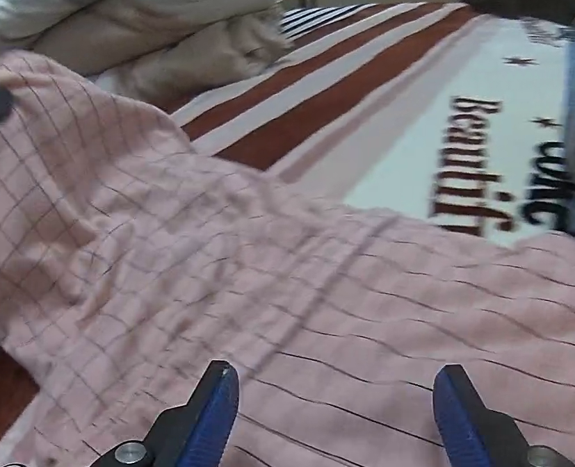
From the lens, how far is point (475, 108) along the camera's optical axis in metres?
0.387

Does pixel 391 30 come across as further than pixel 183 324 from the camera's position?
Yes

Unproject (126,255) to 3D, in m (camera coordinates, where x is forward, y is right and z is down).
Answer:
(0.242, -0.095, 0.012)

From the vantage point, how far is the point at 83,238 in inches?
9.46

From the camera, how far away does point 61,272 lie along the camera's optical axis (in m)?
0.222

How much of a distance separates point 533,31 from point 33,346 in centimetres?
88.3

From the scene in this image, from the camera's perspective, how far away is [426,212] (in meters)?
0.265

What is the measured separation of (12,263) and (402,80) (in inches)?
17.90

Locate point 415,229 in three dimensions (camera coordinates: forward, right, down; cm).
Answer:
(22.7, 7.0, -0.3)

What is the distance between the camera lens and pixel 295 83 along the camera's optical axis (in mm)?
561

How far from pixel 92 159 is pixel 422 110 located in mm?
304

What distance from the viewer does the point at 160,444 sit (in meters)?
0.079

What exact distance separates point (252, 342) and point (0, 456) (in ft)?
0.529

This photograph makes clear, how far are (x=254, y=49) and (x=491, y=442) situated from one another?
2.267ft

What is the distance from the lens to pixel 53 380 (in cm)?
17.6

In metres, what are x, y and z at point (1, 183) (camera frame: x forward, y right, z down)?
(0.204, -0.164, -0.031)

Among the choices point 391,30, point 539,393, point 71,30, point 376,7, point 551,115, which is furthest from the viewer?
point 376,7

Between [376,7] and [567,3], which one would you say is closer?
[567,3]

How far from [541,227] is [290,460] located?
0.195m

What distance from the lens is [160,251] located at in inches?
9.48

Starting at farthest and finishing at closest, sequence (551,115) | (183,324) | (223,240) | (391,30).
(391,30) → (551,115) → (223,240) → (183,324)

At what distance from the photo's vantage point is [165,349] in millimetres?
188
